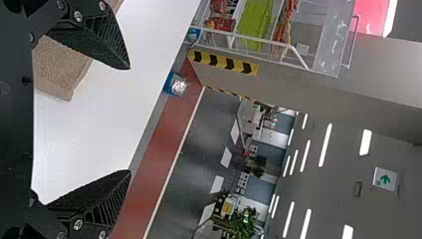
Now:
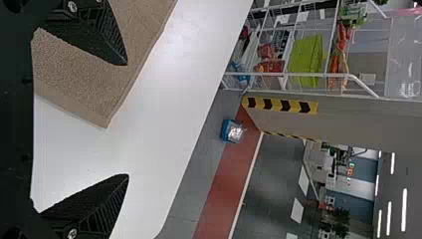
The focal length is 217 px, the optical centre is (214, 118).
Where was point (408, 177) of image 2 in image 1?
[313, 131]
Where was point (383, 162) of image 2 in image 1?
[298, 119]
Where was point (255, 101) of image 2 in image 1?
[201, 55]
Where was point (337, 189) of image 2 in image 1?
[261, 140]
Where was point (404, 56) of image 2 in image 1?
[333, 35]
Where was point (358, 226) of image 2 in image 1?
[271, 168]
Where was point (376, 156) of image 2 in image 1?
[294, 114]
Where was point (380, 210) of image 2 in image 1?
[289, 156]
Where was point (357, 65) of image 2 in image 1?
[296, 33]
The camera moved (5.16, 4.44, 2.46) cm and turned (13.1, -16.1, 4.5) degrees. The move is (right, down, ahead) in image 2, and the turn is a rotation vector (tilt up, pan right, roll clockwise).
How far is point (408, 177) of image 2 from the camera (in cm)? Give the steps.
Same point in image 1: (313, 131)
Lens distortion: small
Without the rotation = (313, 131) rotated by (-13.1, 16.1, -4.5) degrees = (410, 178)
Shift in x = 410 − 408 = 2 px, too small to triangulate
Estimated depth ≈ 649.9 cm
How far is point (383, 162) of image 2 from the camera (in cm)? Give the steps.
Same point in image 1: (298, 119)
Lens distortion: small
Without the rotation = (298, 119) rotated by (-13.1, 16.1, -4.5) degrees = (385, 164)
Shift in x = 385 − 383 = 2 px, too small to triangulate
Estimated depth ≈ 993.8 cm
